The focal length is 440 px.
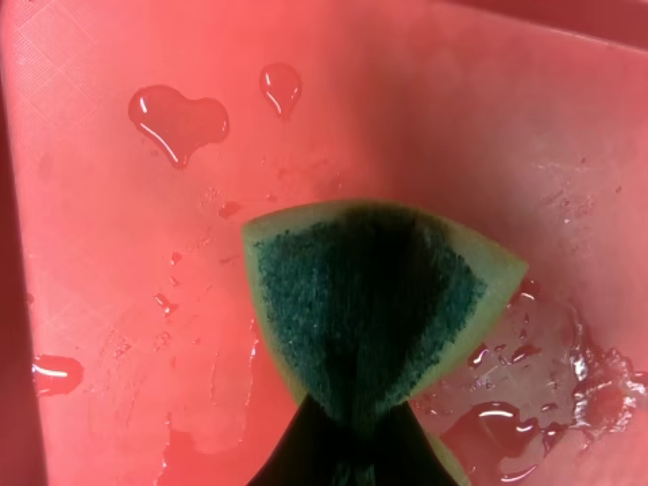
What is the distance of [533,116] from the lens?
0.159m

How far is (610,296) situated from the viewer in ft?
0.649

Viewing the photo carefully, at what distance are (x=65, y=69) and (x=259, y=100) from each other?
0.054m

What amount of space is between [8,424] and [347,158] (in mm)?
144

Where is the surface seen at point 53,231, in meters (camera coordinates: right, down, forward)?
(-0.085, -0.004, 0.144)

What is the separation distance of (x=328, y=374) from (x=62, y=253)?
0.369 feet

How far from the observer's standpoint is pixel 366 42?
14.0 cm

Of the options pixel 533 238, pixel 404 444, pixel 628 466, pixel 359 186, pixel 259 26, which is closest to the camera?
pixel 404 444

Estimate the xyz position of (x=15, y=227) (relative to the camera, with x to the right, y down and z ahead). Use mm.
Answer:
(-93, -5, 140)

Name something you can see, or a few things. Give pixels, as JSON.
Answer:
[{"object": "green-faced sponge", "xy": [370, 304]}]

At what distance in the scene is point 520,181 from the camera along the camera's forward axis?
0.549 ft

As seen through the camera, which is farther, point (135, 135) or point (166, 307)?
point (166, 307)

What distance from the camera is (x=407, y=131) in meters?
0.152

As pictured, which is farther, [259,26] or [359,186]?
[359,186]

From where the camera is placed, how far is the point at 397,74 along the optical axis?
0.476 ft

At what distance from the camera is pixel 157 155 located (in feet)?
0.464

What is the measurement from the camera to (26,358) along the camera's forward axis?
0.154 metres

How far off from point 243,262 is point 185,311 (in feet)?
0.090
